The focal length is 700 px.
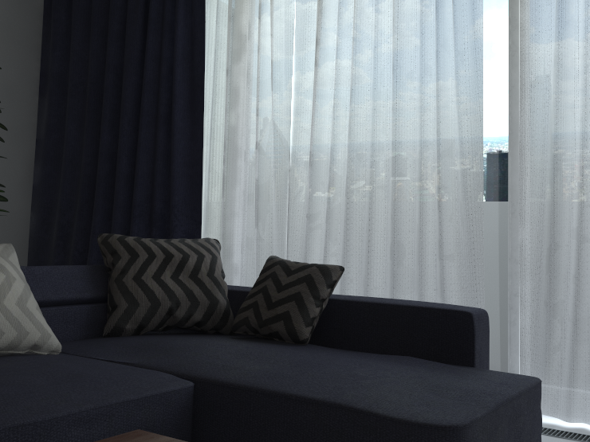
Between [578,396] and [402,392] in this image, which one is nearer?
[402,392]

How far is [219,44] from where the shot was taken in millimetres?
4265

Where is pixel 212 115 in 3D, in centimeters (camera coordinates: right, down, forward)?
(-50, -65, 425)

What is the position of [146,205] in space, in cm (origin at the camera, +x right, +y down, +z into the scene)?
(-94, -10, 446)

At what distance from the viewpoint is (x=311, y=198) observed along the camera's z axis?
3798 mm

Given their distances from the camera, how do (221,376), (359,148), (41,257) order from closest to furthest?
(221,376) < (359,148) < (41,257)

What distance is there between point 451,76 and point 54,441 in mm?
2488

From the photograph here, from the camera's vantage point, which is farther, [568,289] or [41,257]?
[41,257]

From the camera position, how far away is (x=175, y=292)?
121 inches

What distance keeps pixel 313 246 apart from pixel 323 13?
1.27 meters

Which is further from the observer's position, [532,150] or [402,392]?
[532,150]

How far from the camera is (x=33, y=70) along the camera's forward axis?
16.6 ft

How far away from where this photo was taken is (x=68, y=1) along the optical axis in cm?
500

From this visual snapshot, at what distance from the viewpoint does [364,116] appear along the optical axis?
3701 millimetres

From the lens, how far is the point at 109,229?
4681mm

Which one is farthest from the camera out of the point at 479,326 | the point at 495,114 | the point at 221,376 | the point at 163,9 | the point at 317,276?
the point at 163,9

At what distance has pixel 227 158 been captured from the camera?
163 inches

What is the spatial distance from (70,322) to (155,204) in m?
1.56

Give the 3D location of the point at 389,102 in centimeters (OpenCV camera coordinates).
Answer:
(49, -62, 365)

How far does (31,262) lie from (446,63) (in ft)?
10.7

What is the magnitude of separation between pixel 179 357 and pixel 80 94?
294 cm

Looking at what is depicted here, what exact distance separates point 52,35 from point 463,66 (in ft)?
10.2

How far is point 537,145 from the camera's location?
3.15m
